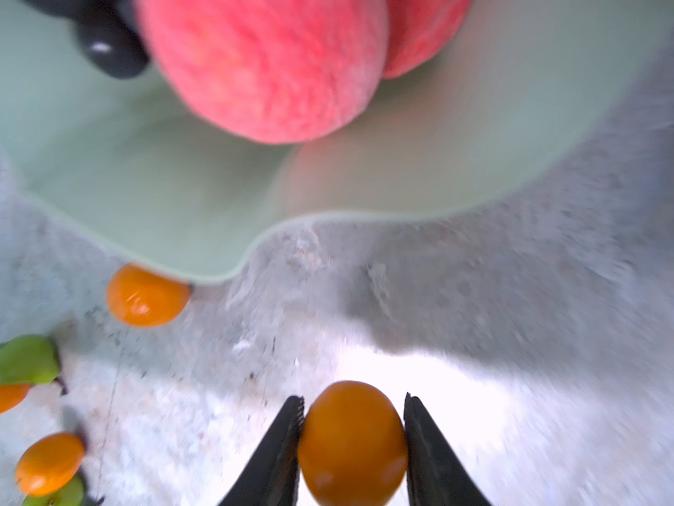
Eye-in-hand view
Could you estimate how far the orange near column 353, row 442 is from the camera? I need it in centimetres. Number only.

7.6

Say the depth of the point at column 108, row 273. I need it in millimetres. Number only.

179

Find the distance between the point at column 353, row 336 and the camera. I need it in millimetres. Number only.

126

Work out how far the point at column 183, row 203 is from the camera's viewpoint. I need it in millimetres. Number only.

83

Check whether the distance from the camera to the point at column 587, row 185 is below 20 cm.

Yes.

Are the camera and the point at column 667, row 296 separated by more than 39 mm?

Yes.

